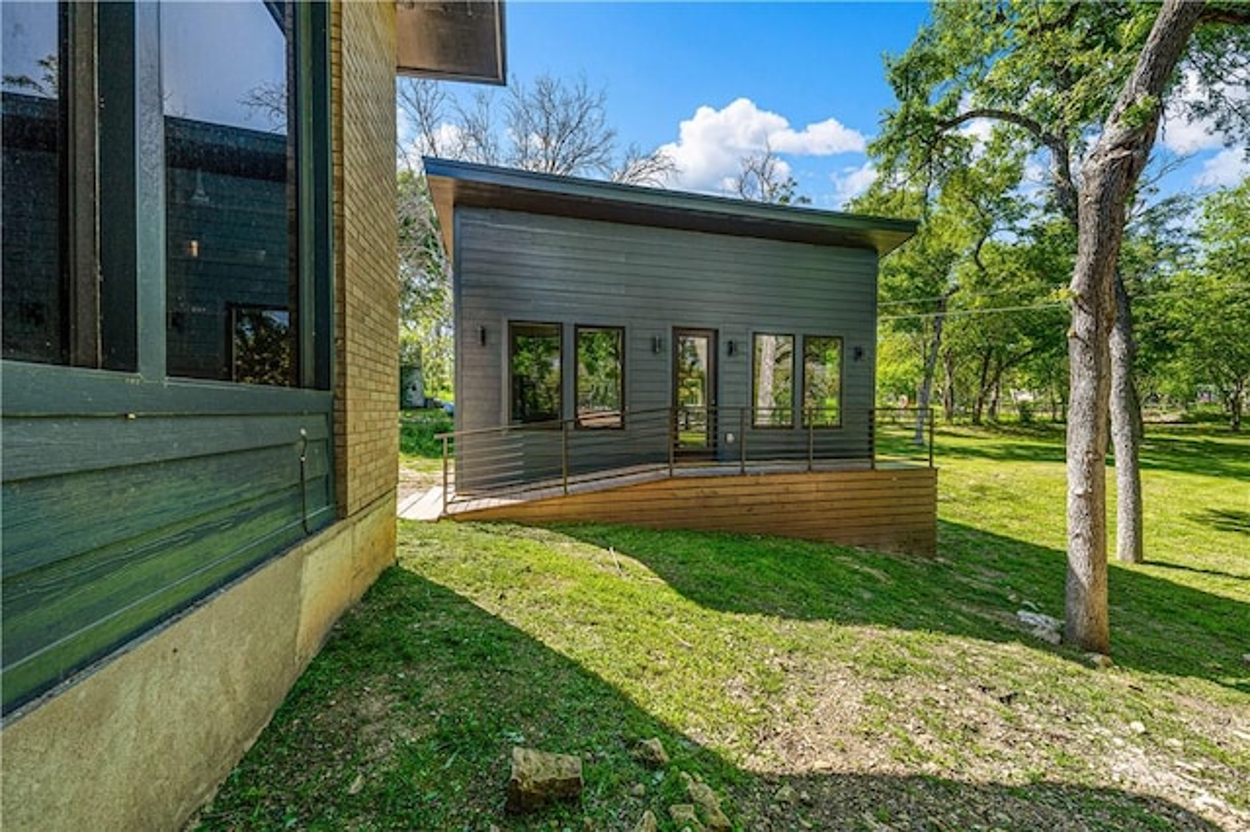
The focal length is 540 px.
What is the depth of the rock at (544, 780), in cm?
213.9
